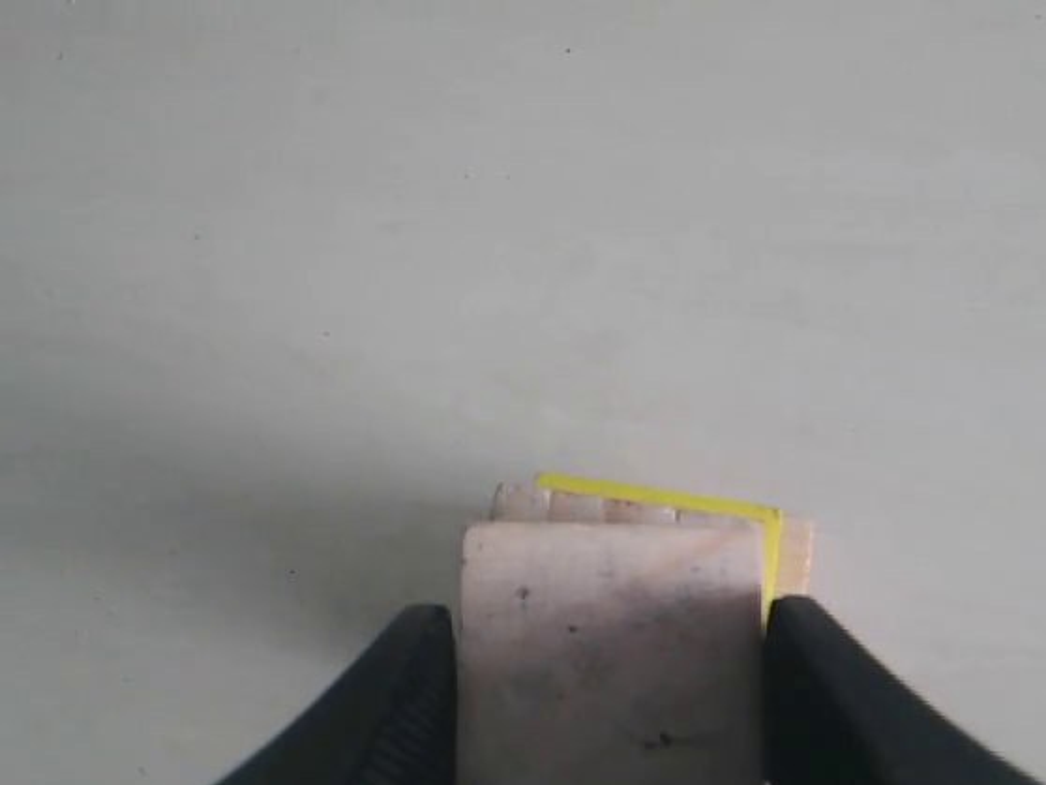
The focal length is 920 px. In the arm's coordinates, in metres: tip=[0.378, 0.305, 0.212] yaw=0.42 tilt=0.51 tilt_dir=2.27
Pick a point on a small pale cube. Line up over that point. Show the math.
Small pale cube: at (612, 675)
Spot straight below the gripper: (608, 673)
Error right in the image ~ 0.001 m
Error up in the image ~ 0.000 m
Image right, in the arm's axes = (cos(yaw), sin(yaw)) = (cos(0.42), sin(0.42)) = (0.913, 0.408)
Image up, in the arm's axes = (-sin(yaw), cos(yaw)) = (-0.408, 0.913)
Move = error right * image right + error up * image up = 0.001 * (0.913, 0.408) + 0.000 * (-0.408, 0.913) = (0.001, 0.000) m
Target = tip + move = (0.378, 0.305) + (0.001, 0.000) = (0.379, 0.305) m
Distance to move = sqrt(0.001**2 + 0.000**2) = 0.001 m
Already lined up (within 0.02 m)? 0.001 < 0.02, so yes
